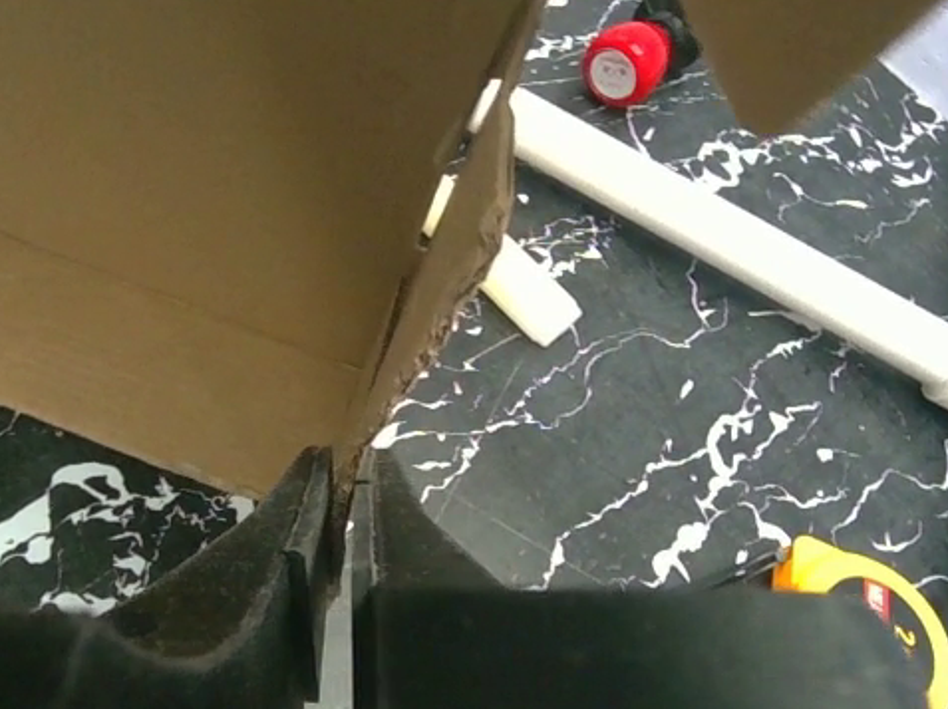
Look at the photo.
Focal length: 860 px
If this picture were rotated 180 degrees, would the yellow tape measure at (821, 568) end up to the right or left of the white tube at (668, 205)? Left
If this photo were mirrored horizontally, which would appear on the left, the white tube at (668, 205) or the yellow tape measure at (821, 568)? The yellow tape measure
